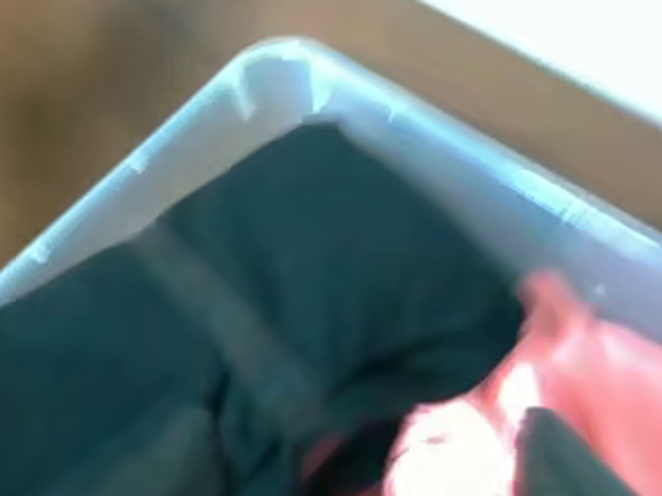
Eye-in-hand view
Input: please estimate depth for the surface at 222,282
Output: Around 10.5 in
Input: Please verify whether the lens is less than 21 in from the surface at 499,445. True or false?
Output: True
Input: At what distance from the camera does the surface at 307,253 appear?
Output: Around 10.5 in
Input: Quick one: the surface at 517,311 or the surface at 446,97, which is farther out from the camera?
Output: The surface at 446,97
Input: Hey, which is nearer the camera, the surface at 43,199 or the surface at 90,468?
Output: The surface at 90,468
Input: Compute the norm of the vector from the surface at 43,199 to the surface at 307,253.
Output: Around 9.8 in
